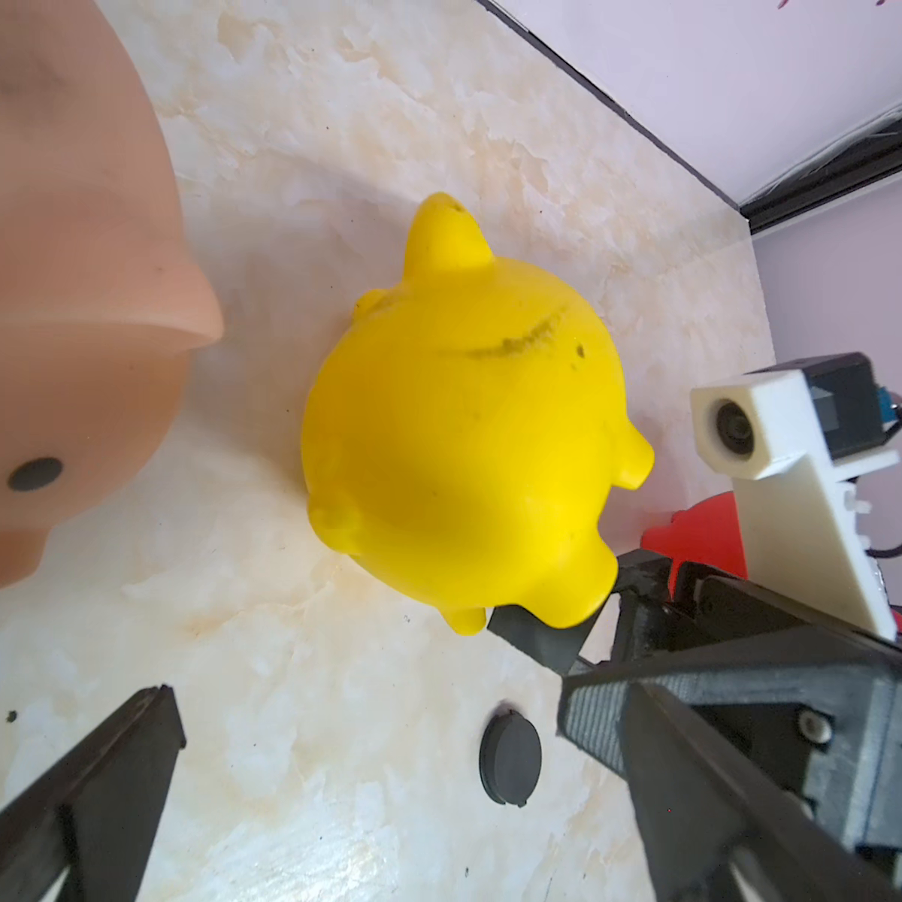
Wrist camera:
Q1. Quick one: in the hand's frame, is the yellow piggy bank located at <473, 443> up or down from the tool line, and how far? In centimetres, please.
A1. up by 3.0 cm

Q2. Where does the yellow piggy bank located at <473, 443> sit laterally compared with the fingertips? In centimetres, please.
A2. right by 1.9 cm

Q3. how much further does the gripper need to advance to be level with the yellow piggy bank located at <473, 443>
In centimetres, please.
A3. 4.8 cm

